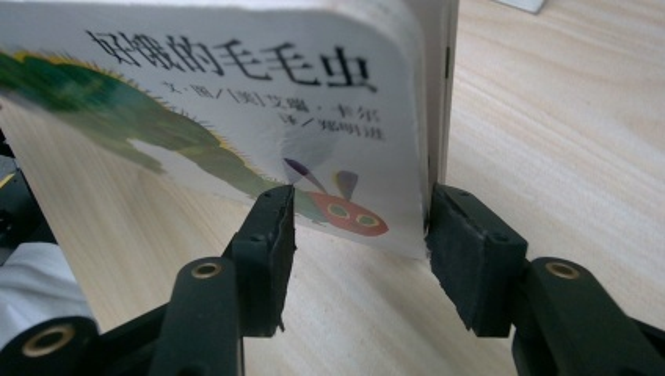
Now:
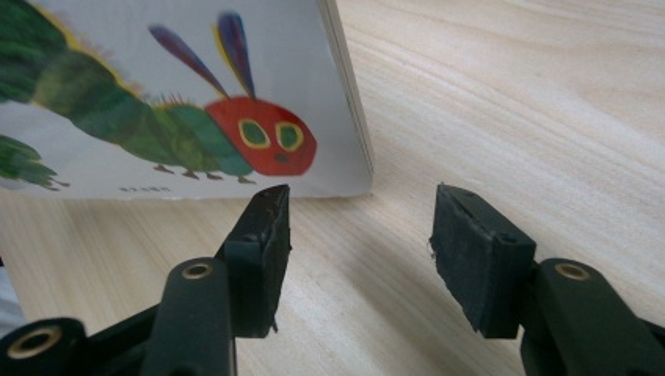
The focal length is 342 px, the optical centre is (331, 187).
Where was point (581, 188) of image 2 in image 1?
[623, 209]
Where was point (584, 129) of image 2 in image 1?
[628, 156]
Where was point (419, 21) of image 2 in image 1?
[475, 41]
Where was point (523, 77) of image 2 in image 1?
[573, 104]
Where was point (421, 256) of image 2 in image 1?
hidden
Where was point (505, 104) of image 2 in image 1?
[556, 127]
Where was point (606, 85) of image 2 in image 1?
[650, 118]
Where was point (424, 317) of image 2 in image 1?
hidden
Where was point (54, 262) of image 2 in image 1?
[108, 242]
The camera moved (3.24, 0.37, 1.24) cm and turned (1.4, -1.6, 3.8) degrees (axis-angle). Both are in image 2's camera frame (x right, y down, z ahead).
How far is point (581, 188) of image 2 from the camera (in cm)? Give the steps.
Same point in image 1: (623, 209)
Lens distortion: small
With the camera's turn undone = (623, 209) rotated by (-1.4, 1.6, -3.8) degrees = (641, 198)
Disparity in x = 641 - 581 = 60 px
Pixels from centre = 641 - 331 = 310 px
Depth = (focal length * move right - pixels from centre * move ahead) / disparity = (342 * 3.24 - 310 * 1.24) / 60 = (1108.08 - 384.4) / 60 = 723.68 / 60 = 12.1 cm
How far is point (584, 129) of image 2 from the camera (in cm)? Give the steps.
Same point in image 1: (628, 156)
Lens distortion: small
With the camera's turn undone = (628, 156) rotated by (-1.4, 1.6, -3.8) degrees = (642, 143)
Disparity in x = 642 - 584 = 58 px
Pixels from centre = 642 - 331 = 311 px
Depth = (focal length * move right - pixels from centre * move ahead) / disparity = (342 * 3.24 - 311 * 1.24) / 58 = (1108.08 - 385.64) / 58 = 722.44 / 58 = 12.5 cm
